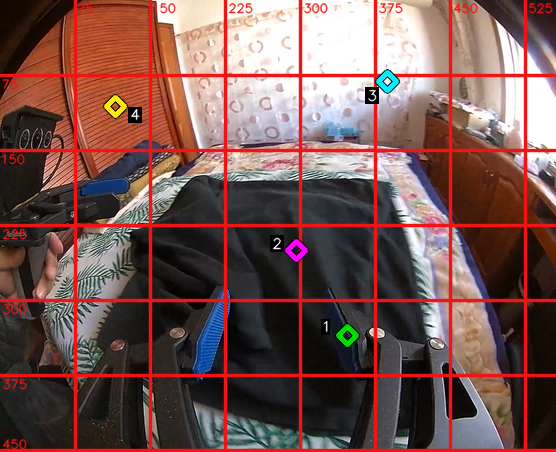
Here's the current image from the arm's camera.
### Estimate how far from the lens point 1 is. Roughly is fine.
76 mm

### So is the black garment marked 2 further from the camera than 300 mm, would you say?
no

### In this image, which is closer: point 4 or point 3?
point 4

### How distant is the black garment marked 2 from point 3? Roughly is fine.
2001 mm

